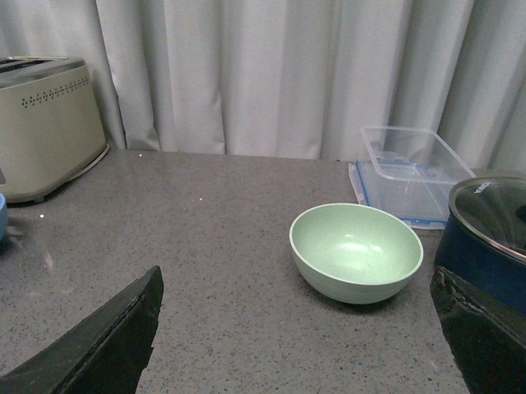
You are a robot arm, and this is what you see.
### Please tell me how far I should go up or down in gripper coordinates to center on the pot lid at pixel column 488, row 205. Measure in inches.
The TCP, moving up or down in gripper coordinates to center on the pot lid at pixel column 488, row 205, needs to go 4.6 in down.

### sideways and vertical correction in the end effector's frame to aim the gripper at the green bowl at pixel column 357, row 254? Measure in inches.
The in-plane displacement from the gripper axis to the green bowl at pixel column 357, row 254 amounts to 4.1 in right and 7.3 in down.

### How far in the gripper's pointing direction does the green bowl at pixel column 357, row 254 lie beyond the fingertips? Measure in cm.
The remaining forward travel before the fingers are even with the green bowl at pixel column 357, row 254 is 23.6 cm.

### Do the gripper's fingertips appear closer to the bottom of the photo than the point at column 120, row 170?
Yes.

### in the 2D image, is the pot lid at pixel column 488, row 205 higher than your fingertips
Yes.

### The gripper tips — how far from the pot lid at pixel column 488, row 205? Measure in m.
Measured at the fingertips, my distance to the pot lid at pixel column 488, row 205 is 0.360 m.

